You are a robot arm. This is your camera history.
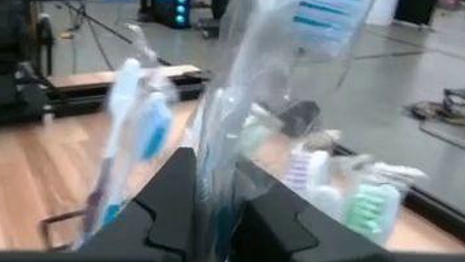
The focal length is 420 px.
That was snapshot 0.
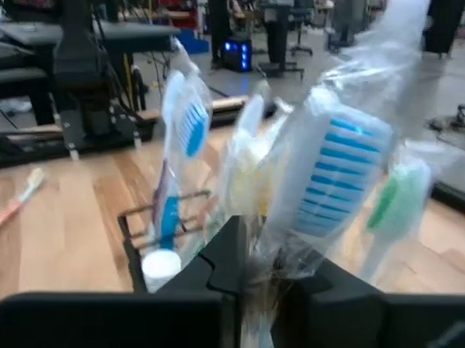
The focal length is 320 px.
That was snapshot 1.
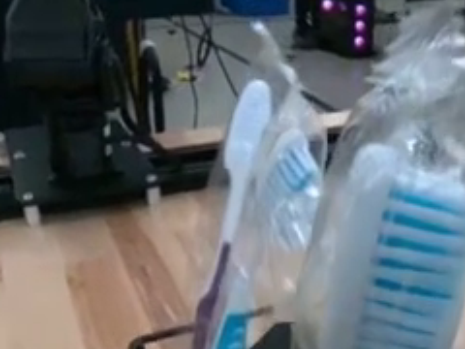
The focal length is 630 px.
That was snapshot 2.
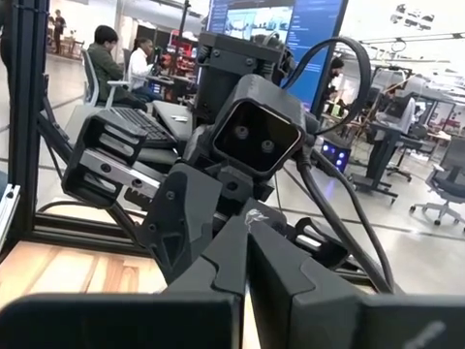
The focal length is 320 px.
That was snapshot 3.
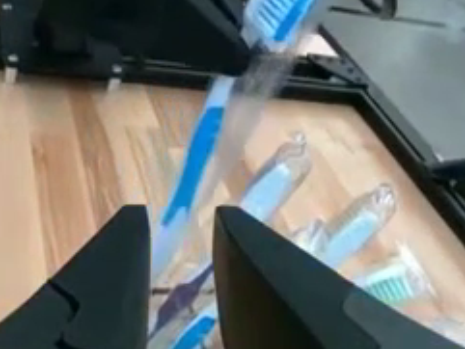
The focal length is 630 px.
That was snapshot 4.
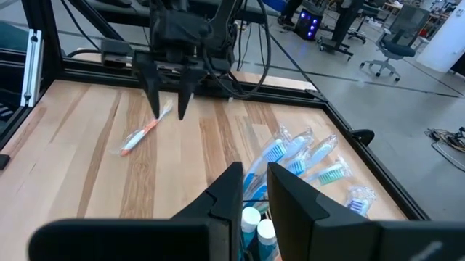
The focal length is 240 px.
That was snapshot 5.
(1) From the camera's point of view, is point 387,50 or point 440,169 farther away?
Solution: Between point 440,169 and point 387,50, the more distant from the lens is point 387,50.
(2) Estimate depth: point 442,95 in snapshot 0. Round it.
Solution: The range from the camera to point 442,95 in snapshot 0 is 4.0m.
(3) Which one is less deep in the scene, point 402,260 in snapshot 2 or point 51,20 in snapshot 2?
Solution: Between point 402,260 in snapshot 2 and point 51,20 in snapshot 2, the one that comes first in depth is point 402,260 in snapshot 2.
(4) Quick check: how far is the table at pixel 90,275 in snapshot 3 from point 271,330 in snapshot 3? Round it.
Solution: As the crow flies, the table at pixel 90,275 in snapshot 3 to point 271,330 in snapshot 3 is 0.5m.
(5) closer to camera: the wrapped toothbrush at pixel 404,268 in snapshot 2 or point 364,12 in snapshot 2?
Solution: Of the two, the wrapped toothbrush at pixel 404,268 in snapshot 2 and point 364,12 in snapshot 2, the one nearest the camera is the wrapped toothbrush at pixel 404,268 in snapshot 2.
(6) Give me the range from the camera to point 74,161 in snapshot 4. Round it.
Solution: Point 74,161 in snapshot 4 lies at roughly 0.5m from the camera.
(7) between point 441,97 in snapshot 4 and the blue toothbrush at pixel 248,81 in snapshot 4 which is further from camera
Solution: Seen from the camera, of point 441,97 in snapshot 4 and the blue toothbrush at pixel 248,81 in snapshot 4 the further one is point 441,97 in snapshot 4.
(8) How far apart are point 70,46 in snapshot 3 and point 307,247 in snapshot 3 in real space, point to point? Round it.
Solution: Point 307,247 in snapshot 3 lies at a distance from point 70,46 in snapshot 3 of about 5.0m.
